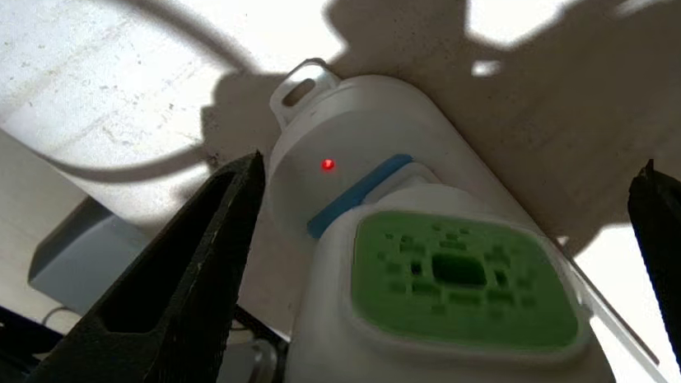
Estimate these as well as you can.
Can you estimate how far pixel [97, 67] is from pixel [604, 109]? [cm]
Straight-line distance, pixel [604, 109] to pixel [97, 67]: 14.9 cm.
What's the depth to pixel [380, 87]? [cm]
The depth of pixel [380, 87] is 14.5 cm.
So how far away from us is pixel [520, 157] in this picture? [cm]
Measured from the camera, pixel [520, 157] is 16.3 cm away.
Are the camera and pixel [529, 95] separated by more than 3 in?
yep
